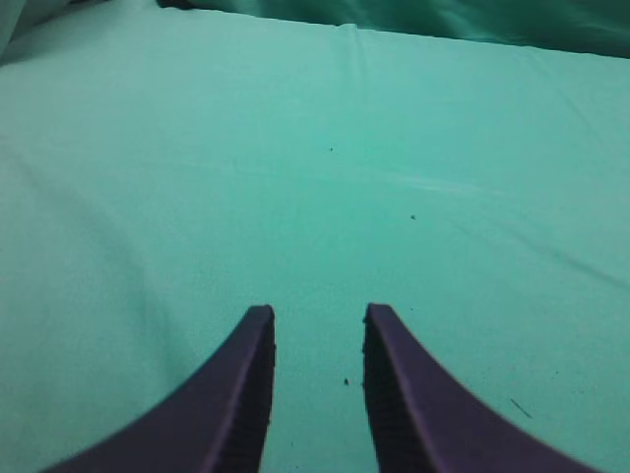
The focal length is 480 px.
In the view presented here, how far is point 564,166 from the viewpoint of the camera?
0.426 meters

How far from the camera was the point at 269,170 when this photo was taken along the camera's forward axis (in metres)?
0.388

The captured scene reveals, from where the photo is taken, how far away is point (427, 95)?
20.05 inches

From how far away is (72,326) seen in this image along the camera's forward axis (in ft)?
0.883

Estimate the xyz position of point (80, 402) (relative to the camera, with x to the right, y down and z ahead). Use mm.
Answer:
(-114, 88, 237)

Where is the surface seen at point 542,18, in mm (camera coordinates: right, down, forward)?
(290, -258, 623)

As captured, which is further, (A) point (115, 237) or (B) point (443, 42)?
(B) point (443, 42)

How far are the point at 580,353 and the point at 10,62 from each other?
542 mm

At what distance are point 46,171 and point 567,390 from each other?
0.373 m

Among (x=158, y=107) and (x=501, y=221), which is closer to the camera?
(x=501, y=221)

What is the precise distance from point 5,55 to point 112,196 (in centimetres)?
25.1

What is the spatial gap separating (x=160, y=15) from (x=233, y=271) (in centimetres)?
42.1

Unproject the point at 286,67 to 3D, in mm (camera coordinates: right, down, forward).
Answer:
(-30, -165, 524)

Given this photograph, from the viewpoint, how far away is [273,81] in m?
0.500

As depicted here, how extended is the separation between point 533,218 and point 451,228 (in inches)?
2.67

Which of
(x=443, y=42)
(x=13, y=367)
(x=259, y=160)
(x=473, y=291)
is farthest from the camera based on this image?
(x=443, y=42)

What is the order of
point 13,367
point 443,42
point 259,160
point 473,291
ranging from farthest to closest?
point 443,42 → point 259,160 → point 473,291 → point 13,367

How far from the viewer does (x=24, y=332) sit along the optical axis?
263 millimetres

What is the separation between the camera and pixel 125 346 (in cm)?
26.2

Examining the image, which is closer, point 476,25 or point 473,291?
point 473,291

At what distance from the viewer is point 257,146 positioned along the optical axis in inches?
16.25

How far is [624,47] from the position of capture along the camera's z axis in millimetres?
624

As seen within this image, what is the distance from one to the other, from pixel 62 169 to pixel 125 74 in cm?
15.6
